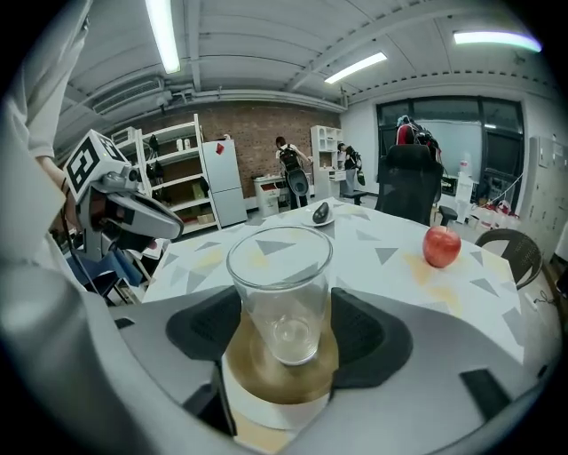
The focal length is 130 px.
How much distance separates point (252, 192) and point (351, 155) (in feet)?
8.346

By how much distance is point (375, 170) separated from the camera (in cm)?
306.1

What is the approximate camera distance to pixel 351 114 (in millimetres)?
3057

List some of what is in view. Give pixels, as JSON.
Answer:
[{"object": "clear drinking glass", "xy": [279, 292]}, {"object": "red apple", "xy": [442, 247]}]

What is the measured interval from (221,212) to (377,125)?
4348mm

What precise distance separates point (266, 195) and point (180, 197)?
1712mm

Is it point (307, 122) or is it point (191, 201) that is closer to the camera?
point (191, 201)

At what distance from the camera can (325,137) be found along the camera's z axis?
310.3 cm

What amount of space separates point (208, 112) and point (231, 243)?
322.8 centimetres

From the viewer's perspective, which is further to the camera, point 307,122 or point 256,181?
point 307,122

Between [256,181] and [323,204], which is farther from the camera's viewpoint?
[256,181]

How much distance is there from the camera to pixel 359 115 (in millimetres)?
2868

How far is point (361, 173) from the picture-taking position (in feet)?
9.711

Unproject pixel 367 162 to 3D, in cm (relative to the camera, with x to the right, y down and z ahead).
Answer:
(222.9, -164.0, 315.5)

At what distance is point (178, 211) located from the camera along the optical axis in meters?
2.197

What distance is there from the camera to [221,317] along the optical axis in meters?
0.059

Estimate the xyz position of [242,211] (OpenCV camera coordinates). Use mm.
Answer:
(-819, -215, 2470)

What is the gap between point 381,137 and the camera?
276.8 cm
